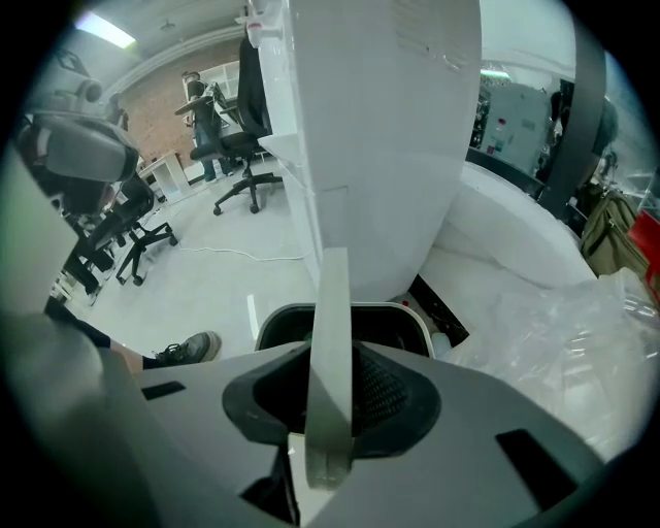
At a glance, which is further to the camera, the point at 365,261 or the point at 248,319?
the point at 248,319

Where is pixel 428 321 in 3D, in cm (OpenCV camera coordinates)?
(31.5, 18.3, 44.6)

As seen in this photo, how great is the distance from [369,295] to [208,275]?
28.68 inches

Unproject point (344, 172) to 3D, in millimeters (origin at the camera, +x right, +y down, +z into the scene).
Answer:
(14, -96, 148)

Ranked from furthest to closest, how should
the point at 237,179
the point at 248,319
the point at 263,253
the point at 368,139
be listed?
1. the point at 237,179
2. the point at 263,253
3. the point at 248,319
4. the point at 368,139

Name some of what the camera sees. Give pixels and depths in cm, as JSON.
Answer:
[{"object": "handle", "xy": [332, 341], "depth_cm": 9.1}]

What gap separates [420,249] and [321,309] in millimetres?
296

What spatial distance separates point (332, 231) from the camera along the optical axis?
198 mm

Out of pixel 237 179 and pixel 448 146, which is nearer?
pixel 448 146

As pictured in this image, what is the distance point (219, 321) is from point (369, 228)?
0.60m

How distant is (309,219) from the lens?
7.90 inches

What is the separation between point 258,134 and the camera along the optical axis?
0.73 m

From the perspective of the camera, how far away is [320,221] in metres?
0.18

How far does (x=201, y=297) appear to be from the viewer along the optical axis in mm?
551

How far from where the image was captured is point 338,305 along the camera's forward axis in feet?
0.35

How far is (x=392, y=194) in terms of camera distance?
187 mm

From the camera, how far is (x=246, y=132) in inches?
27.43

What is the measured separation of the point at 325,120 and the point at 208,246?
0.98 m
